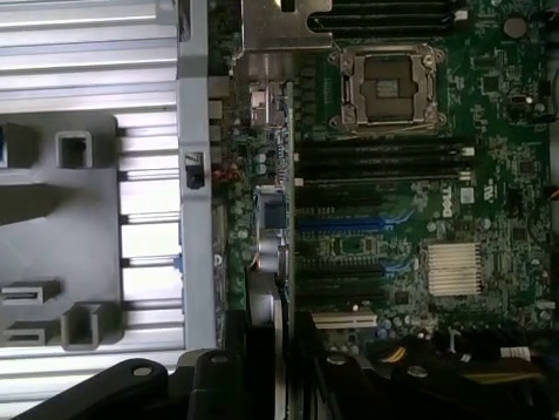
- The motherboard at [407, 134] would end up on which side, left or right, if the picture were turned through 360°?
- Right.
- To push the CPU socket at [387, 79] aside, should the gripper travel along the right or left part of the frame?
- Right.
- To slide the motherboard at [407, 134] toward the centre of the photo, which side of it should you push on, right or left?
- Right.
